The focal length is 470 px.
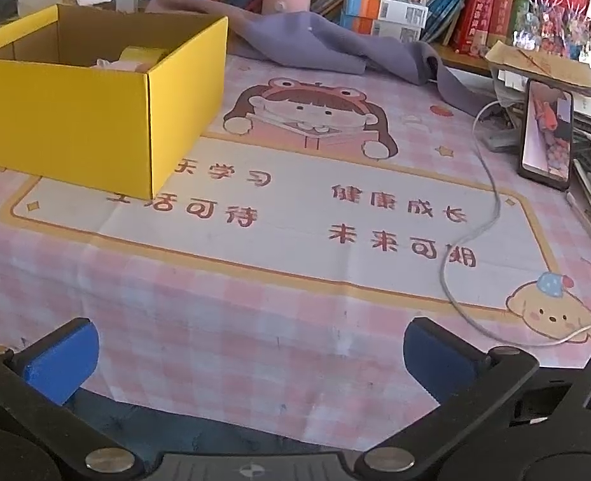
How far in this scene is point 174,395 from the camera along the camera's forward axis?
417 mm

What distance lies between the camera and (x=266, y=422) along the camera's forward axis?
41.7 centimetres

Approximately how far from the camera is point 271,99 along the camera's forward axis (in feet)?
1.97

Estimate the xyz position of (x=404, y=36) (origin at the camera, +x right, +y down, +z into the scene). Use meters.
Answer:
(0.197, -0.352, 0.765)

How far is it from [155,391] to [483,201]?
0.38 m

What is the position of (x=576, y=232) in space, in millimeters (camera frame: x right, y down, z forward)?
(313, -4, 463)

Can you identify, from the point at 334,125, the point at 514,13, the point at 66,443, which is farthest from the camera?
the point at 514,13

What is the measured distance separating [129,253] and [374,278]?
0.19 metres

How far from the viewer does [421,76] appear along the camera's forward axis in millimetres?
725

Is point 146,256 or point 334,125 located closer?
point 146,256

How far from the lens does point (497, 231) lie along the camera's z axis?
44.2 centimetres

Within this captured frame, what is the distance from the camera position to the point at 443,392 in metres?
0.11

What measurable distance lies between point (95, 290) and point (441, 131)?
1.553ft

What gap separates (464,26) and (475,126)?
279mm

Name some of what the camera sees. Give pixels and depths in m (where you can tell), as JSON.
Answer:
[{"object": "white cable", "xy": [497, 200]}, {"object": "purple cloth", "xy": [328, 45], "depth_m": 0.710}, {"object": "phone", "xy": [547, 133], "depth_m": 0.550}, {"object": "yellow roll", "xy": [141, 53]}, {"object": "pink checked tablecloth", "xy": [265, 312], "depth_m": 0.328}, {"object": "yellow cardboard box", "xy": [55, 116], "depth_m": 0.356}]

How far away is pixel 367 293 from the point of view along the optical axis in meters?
0.35

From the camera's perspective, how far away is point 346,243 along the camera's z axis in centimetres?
39.6

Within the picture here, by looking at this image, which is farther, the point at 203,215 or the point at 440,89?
the point at 440,89
